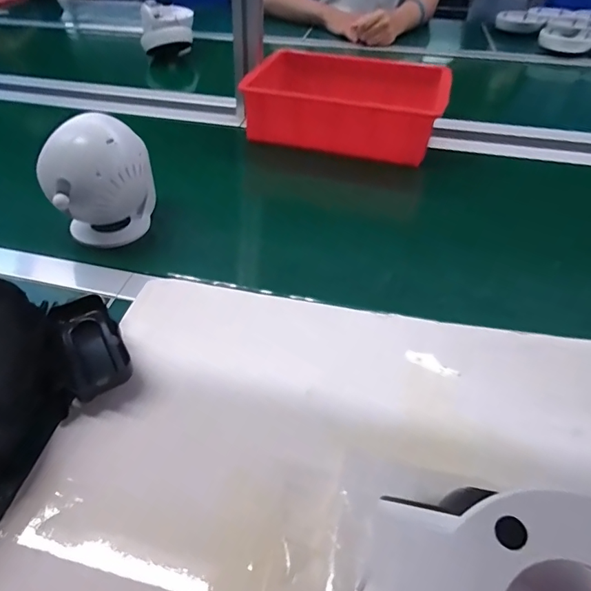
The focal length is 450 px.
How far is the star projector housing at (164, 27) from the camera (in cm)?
102.2
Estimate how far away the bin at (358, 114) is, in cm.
70.6
